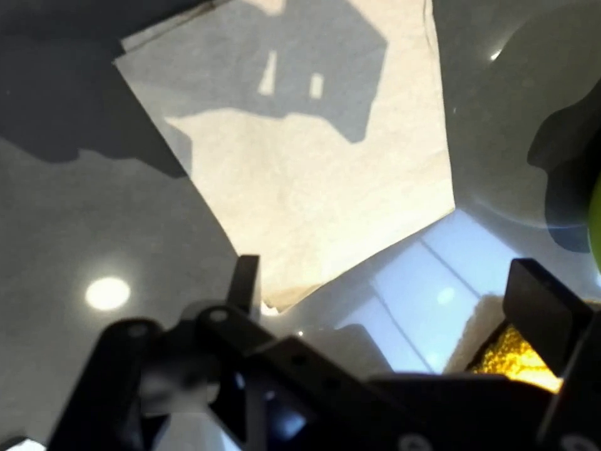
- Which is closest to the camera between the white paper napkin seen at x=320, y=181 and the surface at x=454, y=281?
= white paper napkin seen at x=320, y=181
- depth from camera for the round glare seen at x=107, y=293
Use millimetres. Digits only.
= 229
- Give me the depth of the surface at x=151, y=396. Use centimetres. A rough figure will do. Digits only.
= 10
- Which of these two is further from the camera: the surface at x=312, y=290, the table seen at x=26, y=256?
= surface at x=312, y=290
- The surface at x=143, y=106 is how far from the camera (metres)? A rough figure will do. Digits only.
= 0.19
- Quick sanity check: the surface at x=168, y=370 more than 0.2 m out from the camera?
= nope
